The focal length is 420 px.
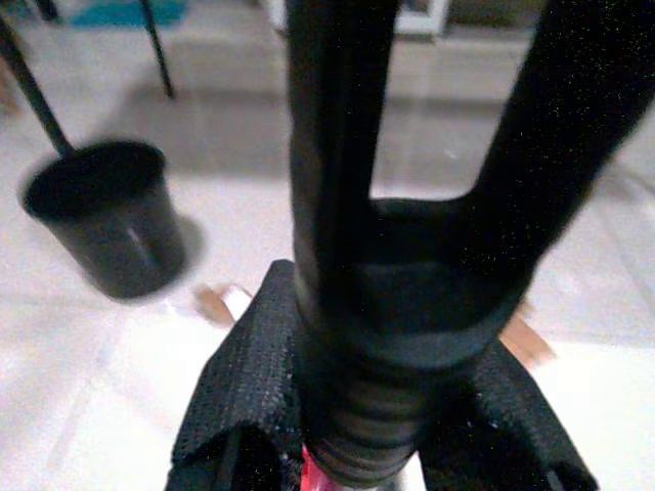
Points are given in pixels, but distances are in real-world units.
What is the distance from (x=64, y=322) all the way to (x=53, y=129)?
40.5 cm

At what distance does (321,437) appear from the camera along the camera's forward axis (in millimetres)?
69

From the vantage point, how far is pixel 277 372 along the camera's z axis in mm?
61

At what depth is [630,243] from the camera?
941mm

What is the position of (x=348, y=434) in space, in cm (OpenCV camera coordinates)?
(0.3, 3.0, 6.3)

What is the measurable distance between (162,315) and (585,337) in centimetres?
82.8

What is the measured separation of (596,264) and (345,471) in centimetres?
101.3

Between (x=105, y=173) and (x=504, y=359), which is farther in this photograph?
(x=105, y=173)

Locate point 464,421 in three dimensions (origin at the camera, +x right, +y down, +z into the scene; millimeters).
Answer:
(21, 27, 62)

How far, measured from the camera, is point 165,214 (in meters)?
0.80

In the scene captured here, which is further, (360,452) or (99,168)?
(99,168)

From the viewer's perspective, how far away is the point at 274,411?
57 millimetres

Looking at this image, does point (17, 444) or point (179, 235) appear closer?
point (17, 444)

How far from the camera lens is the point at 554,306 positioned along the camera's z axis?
32.72 inches

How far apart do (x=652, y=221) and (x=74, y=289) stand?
4.381 feet

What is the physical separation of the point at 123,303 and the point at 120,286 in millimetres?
38

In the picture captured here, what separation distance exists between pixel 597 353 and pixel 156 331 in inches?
32.95

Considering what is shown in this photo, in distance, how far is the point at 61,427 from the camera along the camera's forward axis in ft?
2.25

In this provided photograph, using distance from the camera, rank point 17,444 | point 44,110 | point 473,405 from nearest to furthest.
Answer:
1. point 473,405
2. point 17,444
3. point 44,110

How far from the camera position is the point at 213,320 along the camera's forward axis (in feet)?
2.70

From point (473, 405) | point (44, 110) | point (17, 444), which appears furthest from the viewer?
point (44, 110)

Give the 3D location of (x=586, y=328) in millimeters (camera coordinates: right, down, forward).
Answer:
(500, 169, 795)

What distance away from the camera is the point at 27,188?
75.9cm
